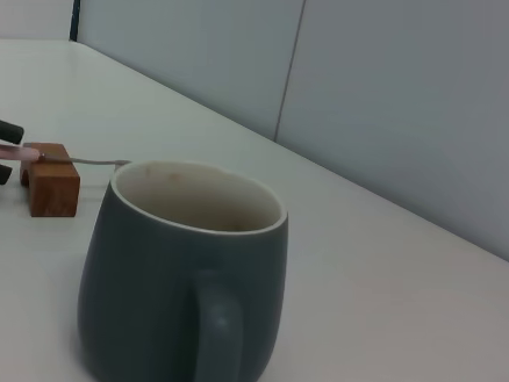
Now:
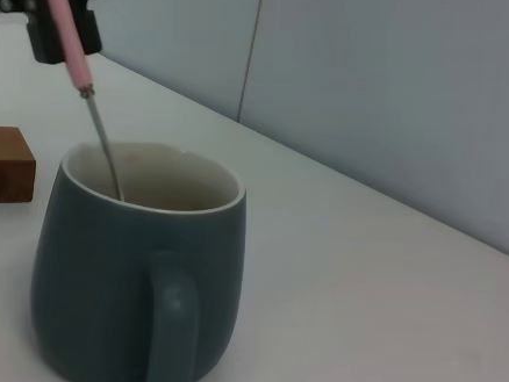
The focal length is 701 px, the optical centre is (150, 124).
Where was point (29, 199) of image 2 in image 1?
[73, 214]
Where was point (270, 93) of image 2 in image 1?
[308, 113]
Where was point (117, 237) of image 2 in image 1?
[165, 255]
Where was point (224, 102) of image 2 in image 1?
[262, 122]
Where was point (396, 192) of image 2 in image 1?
[435, 215]
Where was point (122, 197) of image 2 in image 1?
[168, 217]
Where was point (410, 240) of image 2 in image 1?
[449, 264]
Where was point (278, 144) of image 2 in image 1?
[315, 164]
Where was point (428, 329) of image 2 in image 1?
[466, 353]
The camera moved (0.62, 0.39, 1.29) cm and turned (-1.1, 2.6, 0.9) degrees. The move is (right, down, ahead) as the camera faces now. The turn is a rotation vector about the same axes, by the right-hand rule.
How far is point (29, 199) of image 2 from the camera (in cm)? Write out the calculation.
Same point in image 1: (73, 214)
Lens distortion: small
With the camera's turn undone = (73, 214) rotated by (1.1, -2.6, -0.9) degrees = (42, 202)
Parallax in x = 42 - 29 = 13 px
Pixels from centre = 42 - 150 = -108 px
Depth = (focal length * move right - pixels from centre * move ahead) / parallax = (701 * 0.62 - (-108) * 1.29) / 13 = (434.62 - (-139.32)) / 13 = 573.94 / 13 = 44.1 cm
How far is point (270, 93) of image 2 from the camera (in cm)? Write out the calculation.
Same point in image 1: (308, 113)
Lens distortion: small
With the camera's turn undone = (308, 113) rotated by (1.1, -2.6, -0.9) degrees = (275, 97)
Parallax in x = 275 - 270 = 5 px, too small to triangulate
Estimated depth: about 65.2 cm
